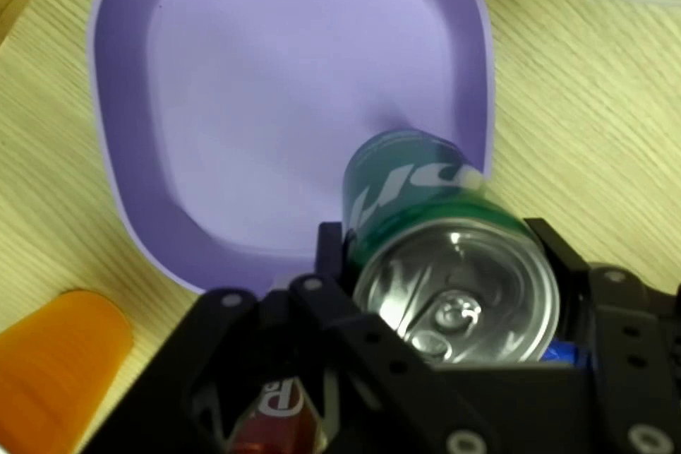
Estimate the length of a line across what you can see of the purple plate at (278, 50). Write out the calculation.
True span ≈ 18.9 cm
Opposite edges: (100, 120), (492, 120)
Apparent span = 492 − 100 = 392 px
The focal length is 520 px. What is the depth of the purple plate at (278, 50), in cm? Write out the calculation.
Depth = focal length × true span / apparent span = 520 × 18.9 / 392 = 25.1 cm
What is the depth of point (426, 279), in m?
0.132
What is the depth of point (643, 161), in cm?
25.4
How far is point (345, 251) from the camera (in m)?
0.145
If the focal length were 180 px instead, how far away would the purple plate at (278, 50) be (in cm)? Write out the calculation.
Depth = focal length × true span / apparent span = 180 × 18.9 / 392 = 8.7 cm
